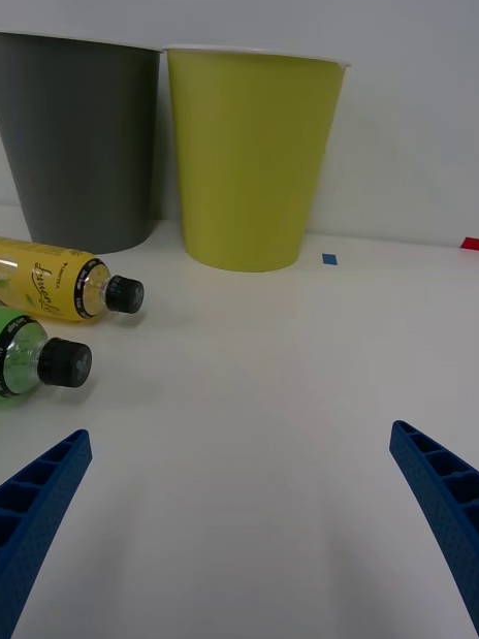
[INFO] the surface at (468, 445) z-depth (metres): 0.277
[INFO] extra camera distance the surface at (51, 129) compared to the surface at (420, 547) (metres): 0.206
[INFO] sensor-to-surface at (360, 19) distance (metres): 0.492
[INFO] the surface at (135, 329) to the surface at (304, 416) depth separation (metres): 0.080
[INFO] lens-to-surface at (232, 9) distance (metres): 0.494
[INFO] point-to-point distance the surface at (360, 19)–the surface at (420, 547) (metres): 0.568
